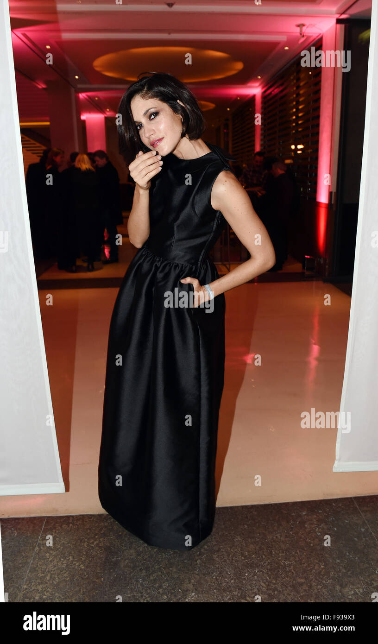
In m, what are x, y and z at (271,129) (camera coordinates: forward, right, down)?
(9.52, 1.52, -3.55)

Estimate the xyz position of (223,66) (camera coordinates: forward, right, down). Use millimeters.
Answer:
(8852, 602, -4403)

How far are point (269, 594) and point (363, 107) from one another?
5.74 metres

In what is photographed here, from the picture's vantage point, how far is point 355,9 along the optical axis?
5539mm

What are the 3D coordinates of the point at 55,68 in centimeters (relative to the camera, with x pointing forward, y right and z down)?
(888, -230, -437)

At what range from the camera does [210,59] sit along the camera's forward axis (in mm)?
8406

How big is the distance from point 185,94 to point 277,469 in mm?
1661

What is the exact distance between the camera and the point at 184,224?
5.41 ft

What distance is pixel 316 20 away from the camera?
599 cm

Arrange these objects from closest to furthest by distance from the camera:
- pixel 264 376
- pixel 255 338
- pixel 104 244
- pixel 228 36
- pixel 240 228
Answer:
pixel 240 228 < pixel 264 376 < pixel 255 338 < pixel 228 36 < pixel 104 244

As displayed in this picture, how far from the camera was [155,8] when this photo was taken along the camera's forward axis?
5.70 meters

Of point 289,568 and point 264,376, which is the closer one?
point 289,568

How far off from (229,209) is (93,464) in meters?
1.46

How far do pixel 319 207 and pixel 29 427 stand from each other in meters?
5.61

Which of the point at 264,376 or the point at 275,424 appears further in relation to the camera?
the point at 264,376

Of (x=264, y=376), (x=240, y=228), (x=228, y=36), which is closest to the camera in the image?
(x=240, y=228)

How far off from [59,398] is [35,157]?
15830 millimetres

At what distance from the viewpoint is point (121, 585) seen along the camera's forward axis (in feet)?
5.50

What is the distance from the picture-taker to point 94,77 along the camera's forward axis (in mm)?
9789

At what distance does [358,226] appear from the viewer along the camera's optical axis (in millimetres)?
1886

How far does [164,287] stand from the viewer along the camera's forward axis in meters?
1.68

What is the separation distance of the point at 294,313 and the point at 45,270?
4.03 m
